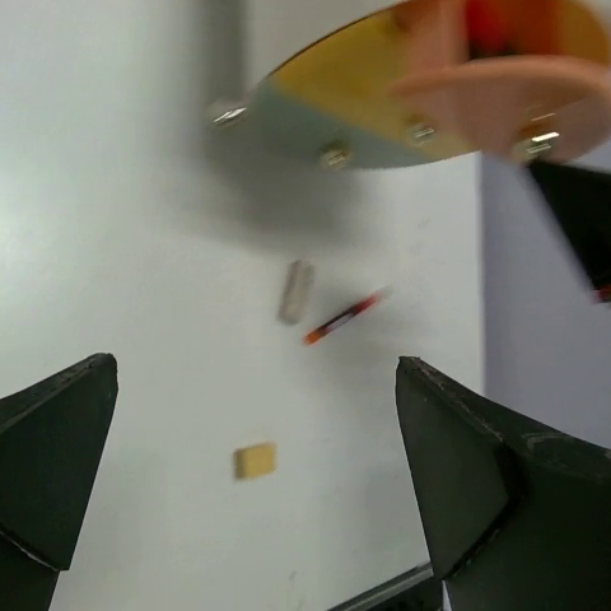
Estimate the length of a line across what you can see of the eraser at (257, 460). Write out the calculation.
Actual size ≈ 3.5 cm
Edges: (234, 463), (276, 458)
Apparent size = √((276 − 234)² + (463 − 458)²) = 42 px
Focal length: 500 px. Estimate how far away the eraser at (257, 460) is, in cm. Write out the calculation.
Depth = focal length × actual size ÷ apparent size = 500 × 3.5 ÷ 42 = 41.7 cm
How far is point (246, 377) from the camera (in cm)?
40.8
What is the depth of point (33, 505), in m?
0.10
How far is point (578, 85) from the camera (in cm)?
25.1
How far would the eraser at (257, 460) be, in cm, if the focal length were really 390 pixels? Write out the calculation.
Depth = focal length × actual size ÷ apparent size = 390 × 3.5 ÷ 42 = 32.5 cm
